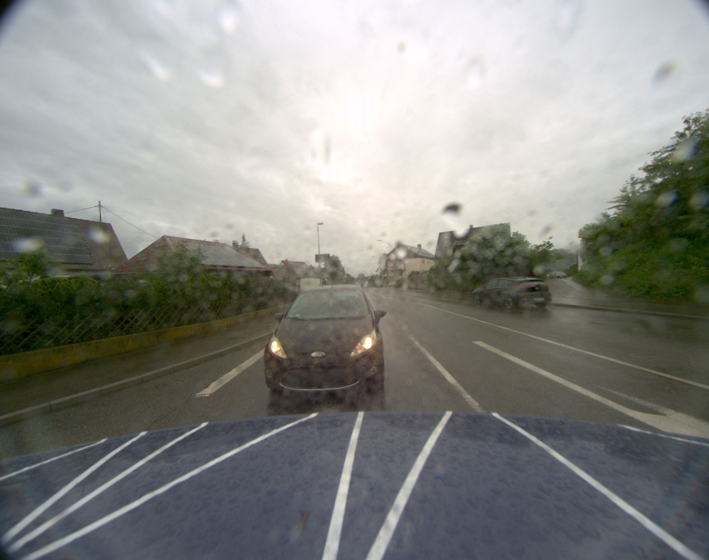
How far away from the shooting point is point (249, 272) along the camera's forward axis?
18755mm

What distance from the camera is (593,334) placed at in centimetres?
683

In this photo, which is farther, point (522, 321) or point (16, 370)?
point (522, 321)

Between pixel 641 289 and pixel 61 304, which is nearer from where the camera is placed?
pixel 61 304

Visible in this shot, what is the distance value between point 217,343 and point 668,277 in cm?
1815

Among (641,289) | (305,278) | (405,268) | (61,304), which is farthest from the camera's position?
(405,268)

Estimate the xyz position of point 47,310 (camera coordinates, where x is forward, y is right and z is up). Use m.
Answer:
(5.17, -5.88, -0.59)

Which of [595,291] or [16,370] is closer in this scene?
[16,370]

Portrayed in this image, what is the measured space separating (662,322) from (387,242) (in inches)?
1813

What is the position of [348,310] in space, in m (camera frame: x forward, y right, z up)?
(5.09, -0.10, -0.60)

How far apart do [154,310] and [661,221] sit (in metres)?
21.4

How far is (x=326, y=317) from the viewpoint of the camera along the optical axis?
5.44 metres

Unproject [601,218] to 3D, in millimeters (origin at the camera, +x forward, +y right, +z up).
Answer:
(23143, 22587, 5579)

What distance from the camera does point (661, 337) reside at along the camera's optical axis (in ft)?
20.7

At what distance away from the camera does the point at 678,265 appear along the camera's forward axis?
11.4 meters

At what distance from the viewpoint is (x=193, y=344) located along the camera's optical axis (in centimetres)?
741

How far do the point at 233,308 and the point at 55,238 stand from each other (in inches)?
943

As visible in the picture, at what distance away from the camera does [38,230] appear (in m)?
21.5

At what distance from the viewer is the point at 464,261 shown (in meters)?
22.8

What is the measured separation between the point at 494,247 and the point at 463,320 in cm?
1374

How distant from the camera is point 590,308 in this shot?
10770mm

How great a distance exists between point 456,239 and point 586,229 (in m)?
15.9

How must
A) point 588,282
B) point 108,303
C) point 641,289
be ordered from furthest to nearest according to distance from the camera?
point 588,282 > point 641,289 > point 108,303
